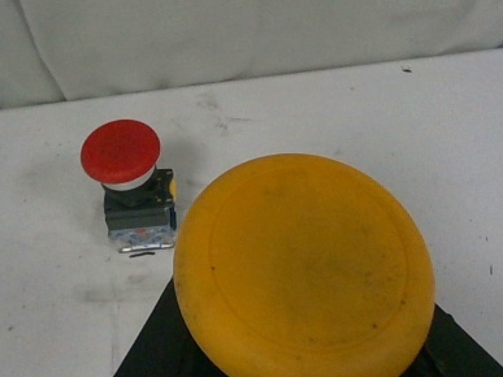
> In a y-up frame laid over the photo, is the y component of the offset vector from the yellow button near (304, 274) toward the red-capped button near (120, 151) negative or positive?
positive
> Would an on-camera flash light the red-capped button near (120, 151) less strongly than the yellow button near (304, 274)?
yes
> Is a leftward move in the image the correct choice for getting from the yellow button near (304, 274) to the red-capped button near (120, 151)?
yes
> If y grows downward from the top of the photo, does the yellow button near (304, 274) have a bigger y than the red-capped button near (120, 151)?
yes
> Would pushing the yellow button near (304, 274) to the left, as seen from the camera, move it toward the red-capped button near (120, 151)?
yes
